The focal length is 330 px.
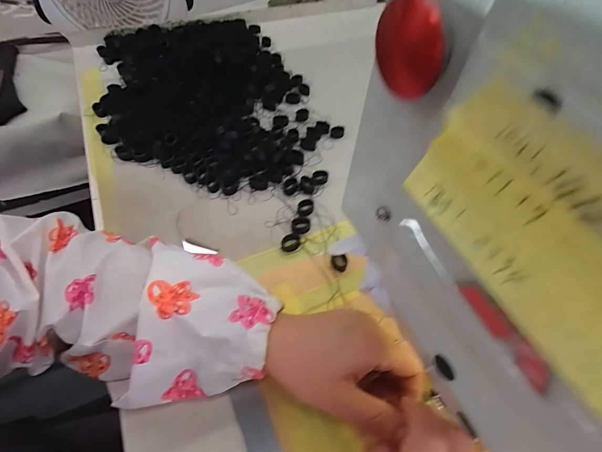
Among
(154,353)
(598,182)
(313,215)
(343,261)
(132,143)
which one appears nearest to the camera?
(598,182)

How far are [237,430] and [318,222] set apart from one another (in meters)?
0.197

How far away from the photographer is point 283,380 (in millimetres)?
210

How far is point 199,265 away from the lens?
0.232 meters

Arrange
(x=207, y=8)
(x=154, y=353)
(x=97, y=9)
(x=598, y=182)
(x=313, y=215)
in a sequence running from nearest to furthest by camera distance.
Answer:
(x=598, y=182) → (x=154, y=353) → (x=313, y=215) → (x=97, y=9) → (x=207, y=8)

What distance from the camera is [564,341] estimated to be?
0.071 meters

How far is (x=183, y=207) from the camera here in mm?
344

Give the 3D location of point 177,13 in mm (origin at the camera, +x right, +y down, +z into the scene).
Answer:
(-247, -425, 652)

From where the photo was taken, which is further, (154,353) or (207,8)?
(207,8)

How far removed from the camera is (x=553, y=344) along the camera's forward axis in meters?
0.072

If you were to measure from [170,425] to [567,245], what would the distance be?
26.6cm

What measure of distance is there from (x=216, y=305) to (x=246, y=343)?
0.032 metres

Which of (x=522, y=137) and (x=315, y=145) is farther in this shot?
(x=315, y=145)

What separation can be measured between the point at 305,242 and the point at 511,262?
25.2cm

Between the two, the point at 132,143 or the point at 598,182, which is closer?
the point at 598,182

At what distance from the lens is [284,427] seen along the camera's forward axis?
238 mm

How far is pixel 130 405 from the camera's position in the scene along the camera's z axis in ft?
0.710

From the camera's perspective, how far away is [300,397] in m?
0.210

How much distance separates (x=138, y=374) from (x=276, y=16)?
0.648 meters

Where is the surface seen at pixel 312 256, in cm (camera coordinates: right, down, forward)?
(1.1, 3.0, 31.9)

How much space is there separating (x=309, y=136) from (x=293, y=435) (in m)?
0.324

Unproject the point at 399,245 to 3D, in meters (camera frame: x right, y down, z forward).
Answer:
(0.046, 0.009, 0.152)

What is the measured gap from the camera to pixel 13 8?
2.542 feet
